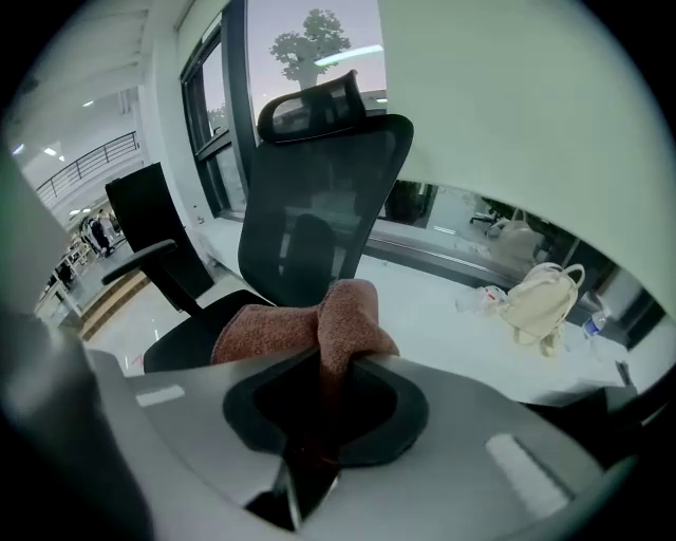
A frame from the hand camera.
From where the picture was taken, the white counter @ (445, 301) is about 502 mm away.
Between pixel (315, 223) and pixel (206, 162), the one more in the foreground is pixel (315, 223).
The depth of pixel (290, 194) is 417 mm.
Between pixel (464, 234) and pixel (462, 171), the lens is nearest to pixel (462, 171).
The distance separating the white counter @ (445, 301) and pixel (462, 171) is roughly 422 mm.
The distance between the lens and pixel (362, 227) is 322 mm.
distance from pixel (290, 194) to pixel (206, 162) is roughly 1672 mm
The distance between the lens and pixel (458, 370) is 344 mm.
